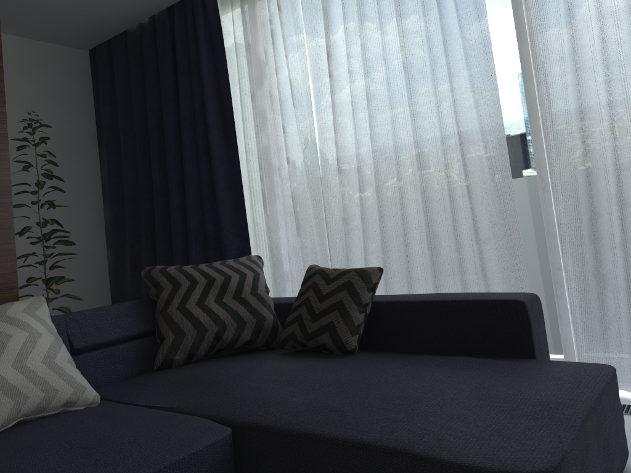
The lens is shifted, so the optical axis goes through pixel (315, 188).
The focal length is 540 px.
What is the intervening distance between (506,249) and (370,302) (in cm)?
80

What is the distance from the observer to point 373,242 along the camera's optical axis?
10.0ft

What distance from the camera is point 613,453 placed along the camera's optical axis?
1.49m

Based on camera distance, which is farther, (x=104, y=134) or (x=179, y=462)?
(x=104, y=134)

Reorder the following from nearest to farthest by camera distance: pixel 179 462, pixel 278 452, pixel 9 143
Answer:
pixel 179 462, pixel 278 452, pixel 9 143

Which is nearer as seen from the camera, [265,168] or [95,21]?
[265,168]

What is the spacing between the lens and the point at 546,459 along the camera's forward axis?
3.71 feet

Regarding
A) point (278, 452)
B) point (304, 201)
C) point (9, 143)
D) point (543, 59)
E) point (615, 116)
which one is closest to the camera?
point (278, 452)

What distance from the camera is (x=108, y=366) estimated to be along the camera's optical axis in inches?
86.4

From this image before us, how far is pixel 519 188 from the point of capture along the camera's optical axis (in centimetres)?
265

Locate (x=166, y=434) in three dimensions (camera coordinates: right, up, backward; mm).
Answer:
(-412, -682, -1505)

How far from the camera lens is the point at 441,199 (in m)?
2.81

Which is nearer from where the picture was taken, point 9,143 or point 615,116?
point 615,116

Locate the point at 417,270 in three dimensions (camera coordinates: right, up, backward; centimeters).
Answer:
(54, -44, -287)

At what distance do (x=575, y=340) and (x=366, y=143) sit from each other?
1438 mm

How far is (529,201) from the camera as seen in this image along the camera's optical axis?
2621 mm

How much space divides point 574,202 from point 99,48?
3809 mm

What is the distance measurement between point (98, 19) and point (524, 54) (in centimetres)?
302

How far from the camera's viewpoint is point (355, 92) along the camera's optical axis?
3096 mm

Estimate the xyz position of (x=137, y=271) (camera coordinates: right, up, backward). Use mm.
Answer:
(-1389, -654, -4238)

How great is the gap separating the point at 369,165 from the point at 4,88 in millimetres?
2066

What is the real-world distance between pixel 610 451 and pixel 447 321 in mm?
699

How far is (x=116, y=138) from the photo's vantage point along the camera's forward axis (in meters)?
4.42
